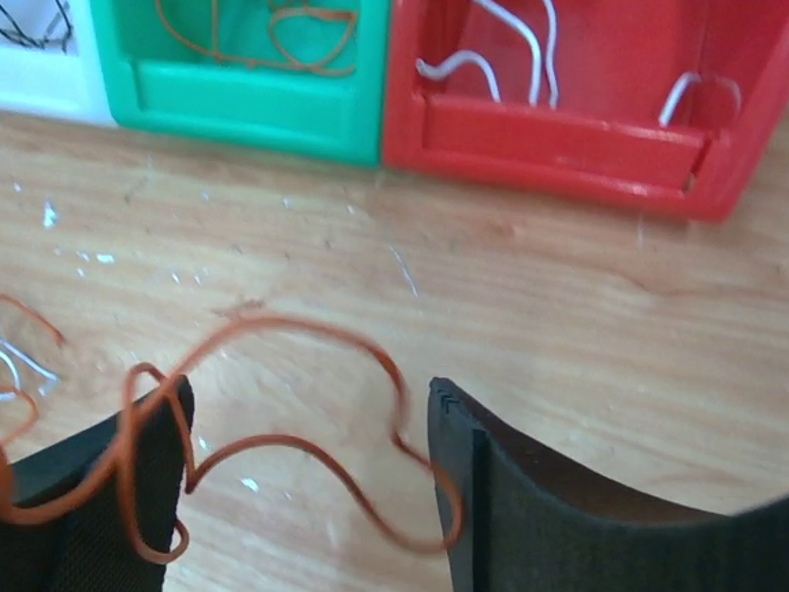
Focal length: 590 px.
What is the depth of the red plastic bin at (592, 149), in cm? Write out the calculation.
Actual size ≈ 12.1 cm
Edges: (384, 107), (784, 107)
Apparent size = 784 − 384 = 400 px
Depth = focal length × actual size / apparent size = 590 × 12.1 / 400 = 17.8 cm
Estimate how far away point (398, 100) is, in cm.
20.6
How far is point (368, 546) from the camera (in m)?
0.211
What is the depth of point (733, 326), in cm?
20.7
